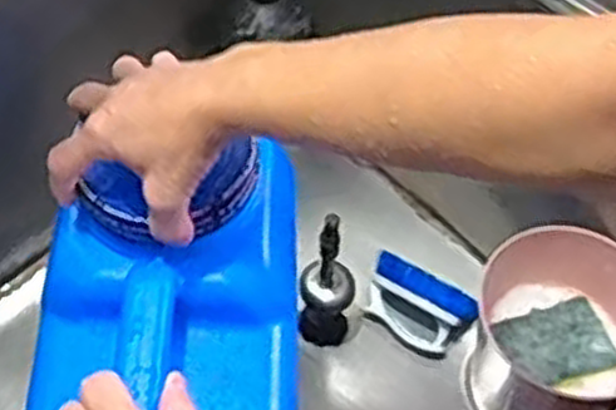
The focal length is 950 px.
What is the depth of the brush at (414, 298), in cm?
93.6
